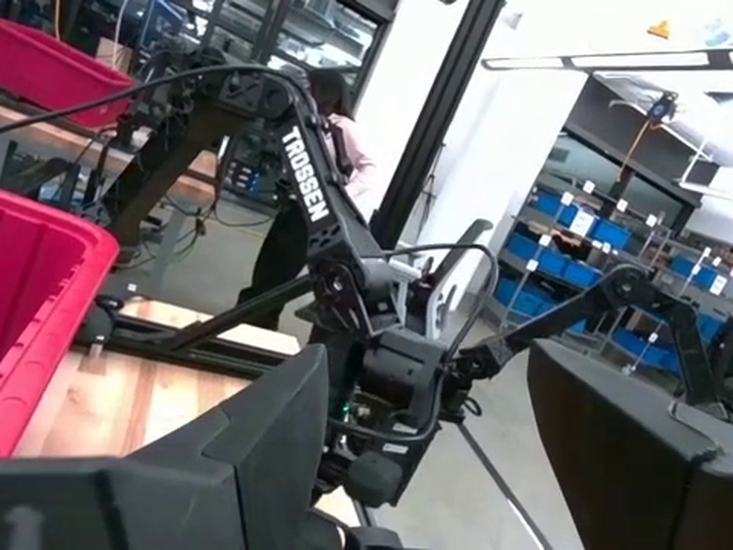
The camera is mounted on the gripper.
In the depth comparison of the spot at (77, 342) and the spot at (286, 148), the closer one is the spot at (286, 148).
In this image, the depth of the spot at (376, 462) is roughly 19 inches.
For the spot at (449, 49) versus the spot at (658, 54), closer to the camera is the spot at (449, 49).
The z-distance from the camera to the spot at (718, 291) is 209 inches.
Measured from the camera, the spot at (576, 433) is 3 inches away.
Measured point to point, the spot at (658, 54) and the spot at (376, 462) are 134 inches apart.
